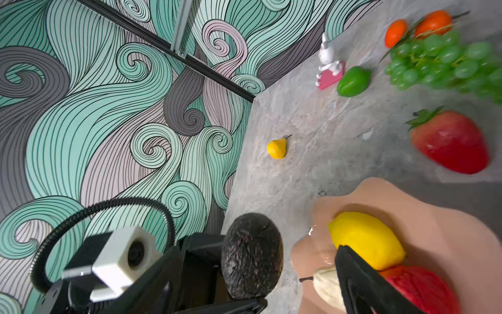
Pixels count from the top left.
**Question:** Is the dark round fruit seen at (251,251) small enough across to fit a 3 centimeters opening? Reply YES or NO.
**Answer:** NO.

**Question:** Compute the depth of the dark round fruit seen at (251,251) in camera coordinates.
**Answer:** About 13.4 centimeters.

**Question:** Depth estimate for the fruit bowl, please.
**Answer:** About 18.7 centimeters.

**Question:** Report the point-to-point distance between the dark round fruit seen at (251,251) and the fruit bowl seen at (450,244).
**Answer:** About 21.7 centimeters.

